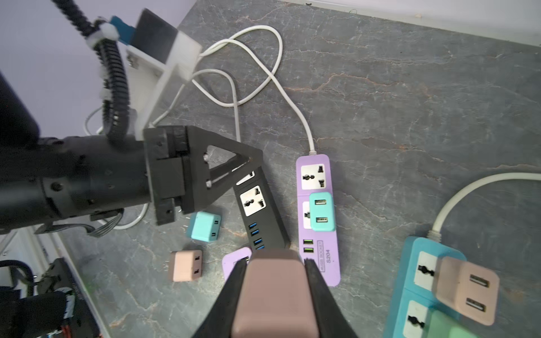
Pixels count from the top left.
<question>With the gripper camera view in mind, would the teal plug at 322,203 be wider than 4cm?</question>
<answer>No.</answer>
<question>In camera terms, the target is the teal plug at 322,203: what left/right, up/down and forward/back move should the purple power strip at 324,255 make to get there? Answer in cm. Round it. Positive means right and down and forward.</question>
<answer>-1, -7, -2</answer>
